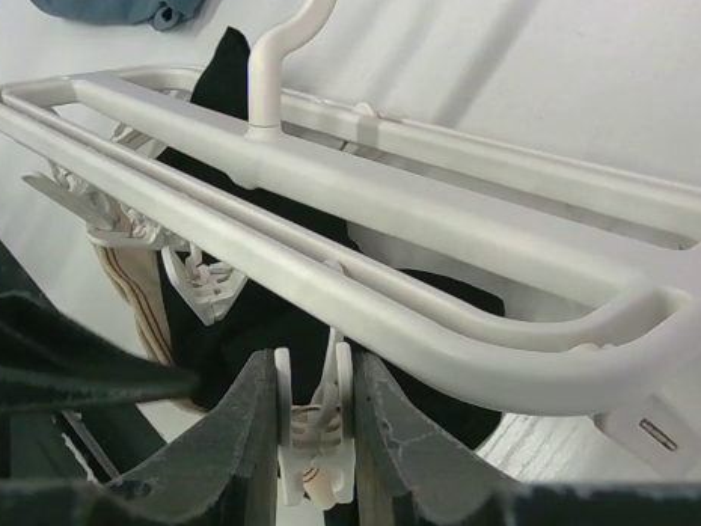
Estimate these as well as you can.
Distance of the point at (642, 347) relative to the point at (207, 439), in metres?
It's about 0.091 metres.
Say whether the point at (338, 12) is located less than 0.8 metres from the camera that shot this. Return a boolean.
true
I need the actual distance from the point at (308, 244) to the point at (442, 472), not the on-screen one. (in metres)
About 0.104 metres.
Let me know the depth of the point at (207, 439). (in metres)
The depth is 0.091 metres.
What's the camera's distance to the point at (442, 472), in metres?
Approximately 0.079 metres.
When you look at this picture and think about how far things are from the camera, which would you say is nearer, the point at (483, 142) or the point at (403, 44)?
The point at (483, 142) is closer to the camera.
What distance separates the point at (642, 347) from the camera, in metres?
Estimated at 0.134 metres.
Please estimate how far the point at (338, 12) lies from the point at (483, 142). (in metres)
About 0.145 metres, straight-line.
